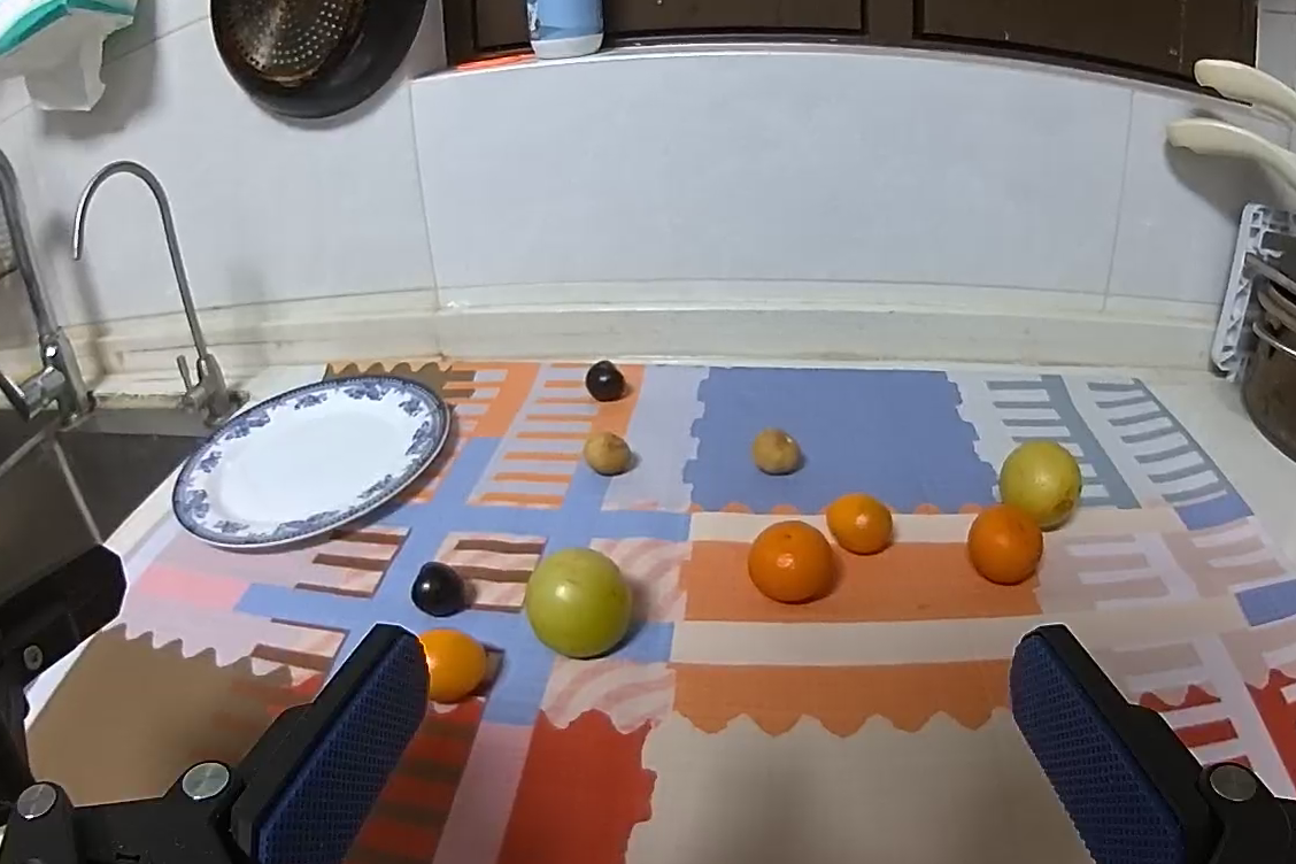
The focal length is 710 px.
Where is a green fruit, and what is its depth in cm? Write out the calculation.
Location: (578, 600)
Edge pixels: (553, 552), (604, 655)
Size in pixels = sqrt((604 - 553)^2 + (655 - 552)^2) = 115 px
Actual size ≈ 5.0 cm
Distance = focal length * actual size / size in pixels = 710 * 5.0 / 115 = 30.9 cm
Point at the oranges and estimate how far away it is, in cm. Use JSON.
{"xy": [791, 560], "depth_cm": 32.3}
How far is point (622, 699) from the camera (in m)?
0.282
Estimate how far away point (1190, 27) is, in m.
0.467
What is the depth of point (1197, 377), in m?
0.538
